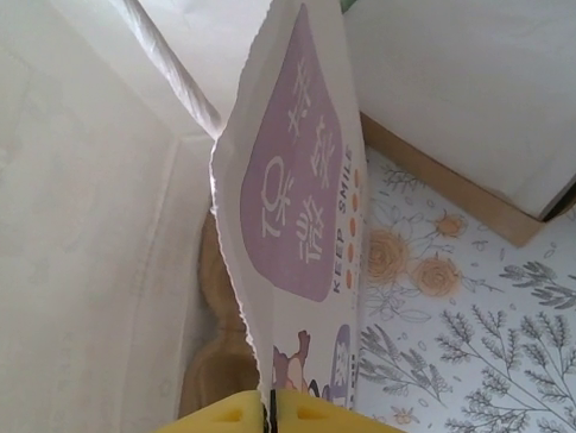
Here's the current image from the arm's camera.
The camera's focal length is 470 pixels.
Distance from the surface at (480, 12) to the surface at (517, 253), in mm? Digits only.
Answer: 170
Estimate how far from the lens the surface at (278, 192) is. I need it in mm. Digits only.
Answer: 110
Can you tell if the surface at (483, 346) is more than 200 mm away from the camera? Yes or no?
Answer: Yes.
Compared with the surface at (546, 171), is the surface at (480, 12) closer to the camera? Yes or no?
Answer: No.
Find the distance between the surface at (517, 253) and the camera. I need it in mm. Digits only.
Answer: 322
Find the distance between the surface at (278, 192) and the surface at (546, 171). I need it in mm. Digits only.
Answer: 234
Depth to the surface at (445, 158), please. I need it in mm. Digits only.
Answer: 304
How far is the surface at (403, 96) located from the surface at (483, 346), in mm? Digits only.
Answer: 177
